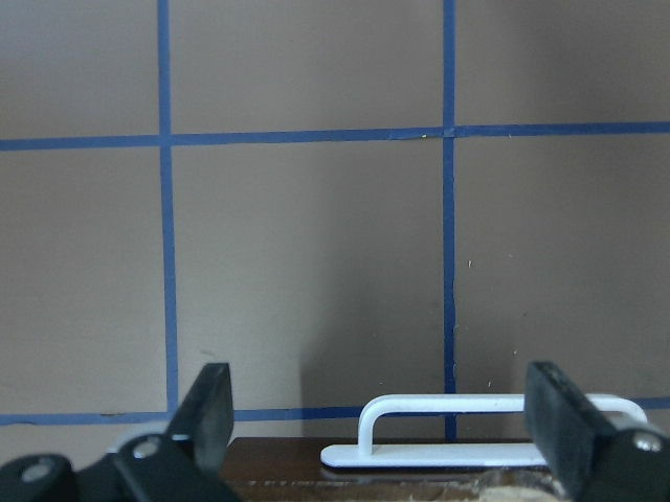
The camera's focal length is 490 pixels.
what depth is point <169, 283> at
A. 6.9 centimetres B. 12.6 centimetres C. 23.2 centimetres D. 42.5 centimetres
D
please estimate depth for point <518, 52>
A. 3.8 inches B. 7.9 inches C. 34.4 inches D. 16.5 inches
D
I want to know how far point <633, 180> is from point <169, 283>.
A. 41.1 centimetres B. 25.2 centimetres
A
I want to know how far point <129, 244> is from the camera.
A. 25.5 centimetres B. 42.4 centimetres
B
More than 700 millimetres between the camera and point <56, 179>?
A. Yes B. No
B
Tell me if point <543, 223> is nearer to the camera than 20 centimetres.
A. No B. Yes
A
